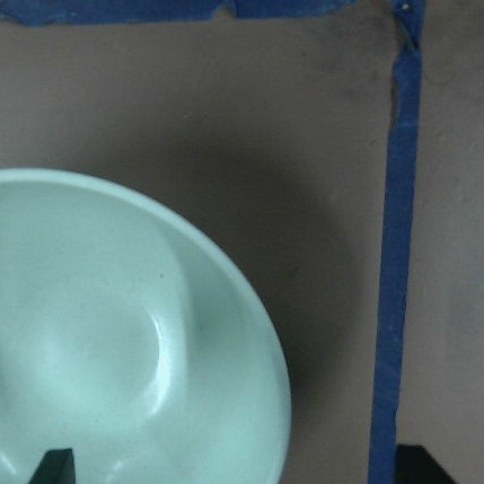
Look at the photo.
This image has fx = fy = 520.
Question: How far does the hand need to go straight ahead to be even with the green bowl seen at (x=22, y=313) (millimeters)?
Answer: The gripper's remaining advance to be level with the green bowl seen at (x=22, y=313) is 32 millimeters.

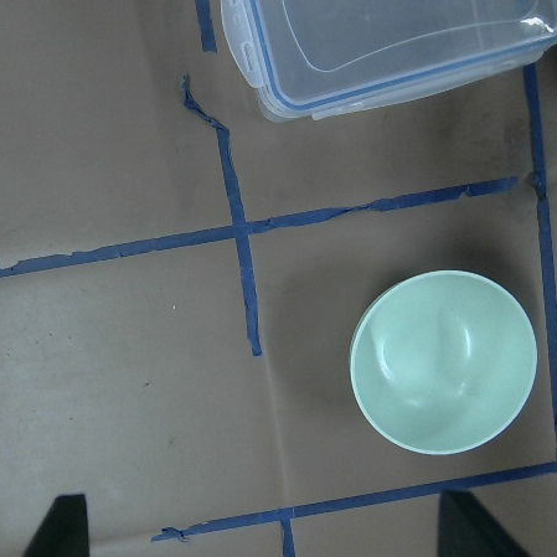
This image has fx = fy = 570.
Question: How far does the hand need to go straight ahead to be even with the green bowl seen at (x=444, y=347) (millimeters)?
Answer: The gripper's remaining advance to be level with the green bowl seen at (x=444, y=347) is 299 millimeters.

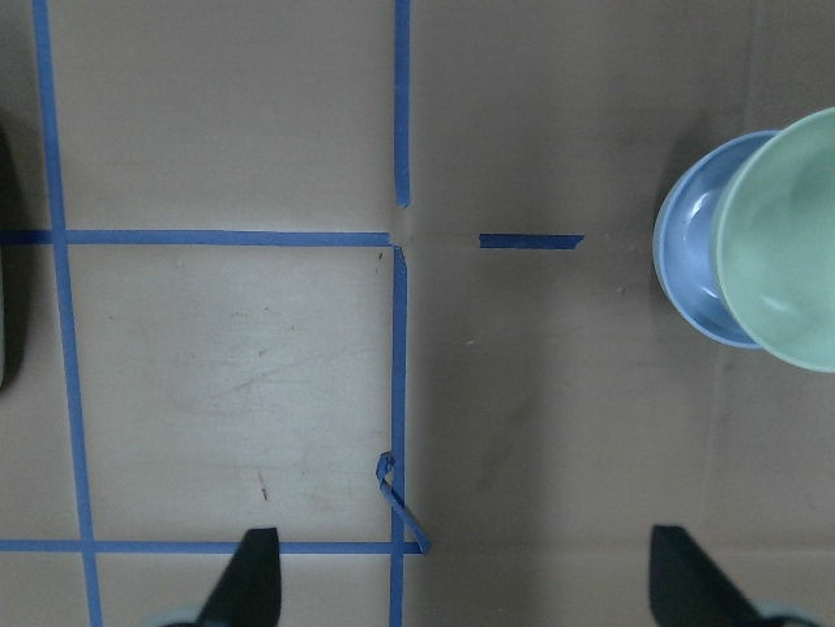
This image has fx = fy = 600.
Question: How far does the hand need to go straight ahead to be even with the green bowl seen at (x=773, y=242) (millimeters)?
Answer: The gripper's remaining advance to be level with the green bowl seen at (x=773, y=242) is 209 millimeters.

